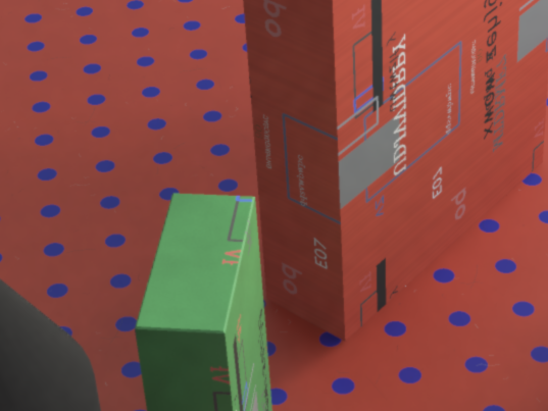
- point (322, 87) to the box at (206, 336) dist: 17.6 centimeters
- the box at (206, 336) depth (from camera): 67.3 centimeters
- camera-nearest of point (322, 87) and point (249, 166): point (322, 87)
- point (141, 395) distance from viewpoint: 88.1 centimeters
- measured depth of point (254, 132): 85.6 centimeters
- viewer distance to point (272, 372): 88.9 centimeters
